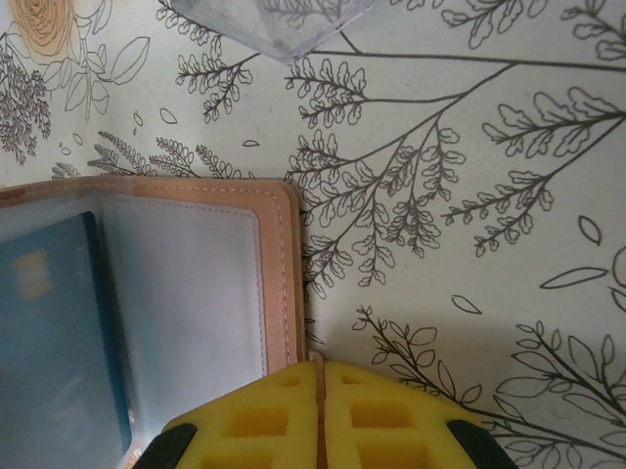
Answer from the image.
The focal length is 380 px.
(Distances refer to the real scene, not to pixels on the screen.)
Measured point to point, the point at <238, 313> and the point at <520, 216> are 7 cm apart.
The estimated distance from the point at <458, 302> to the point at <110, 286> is 11 cm.
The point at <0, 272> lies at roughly 9 cm from the camera.
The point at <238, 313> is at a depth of 10 cm.
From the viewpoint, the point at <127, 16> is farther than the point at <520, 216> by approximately 4 cm.
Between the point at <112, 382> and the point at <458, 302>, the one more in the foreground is the point at <458, 302>.
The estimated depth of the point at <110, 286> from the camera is 13 cm.
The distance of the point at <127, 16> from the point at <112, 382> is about 12 cm.
